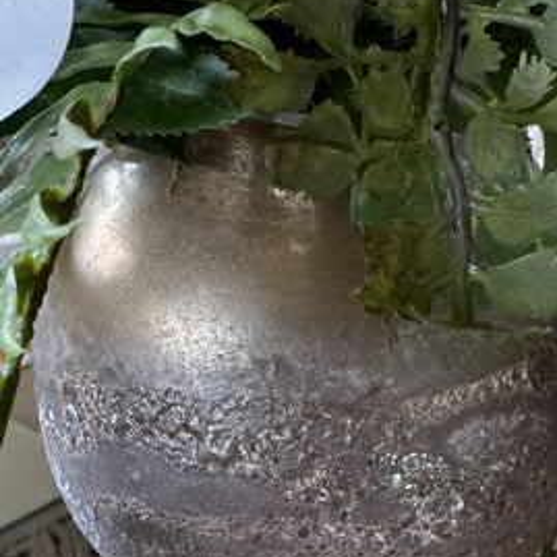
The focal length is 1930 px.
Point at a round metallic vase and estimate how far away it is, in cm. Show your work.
Pixel: (292, 415)
Edges: (52, 278), (529, 555)
Span in pixels = √((529 − 52)² + (555 − 278)²) = 552 px
Real span ≈ 18.4 cm
Distance from the camera = focal length × real span / span in pixels = 1930 × 18.4 / 552 = 64.3 cm
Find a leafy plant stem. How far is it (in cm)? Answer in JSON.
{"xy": [446, 85], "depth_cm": 55.5}
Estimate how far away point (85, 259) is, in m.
0.660
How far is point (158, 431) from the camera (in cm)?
64.1
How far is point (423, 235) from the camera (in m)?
0.579
